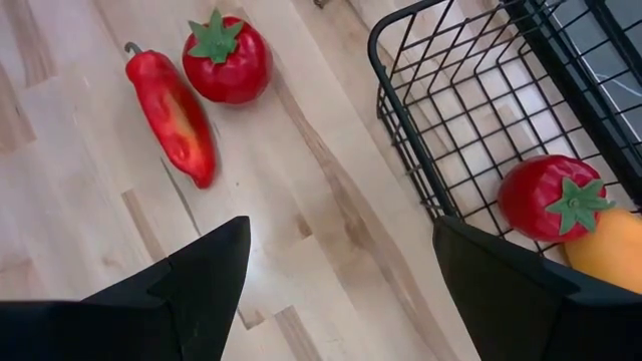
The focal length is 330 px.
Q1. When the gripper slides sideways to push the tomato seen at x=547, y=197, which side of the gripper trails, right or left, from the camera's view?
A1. left

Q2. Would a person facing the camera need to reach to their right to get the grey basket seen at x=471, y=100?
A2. no

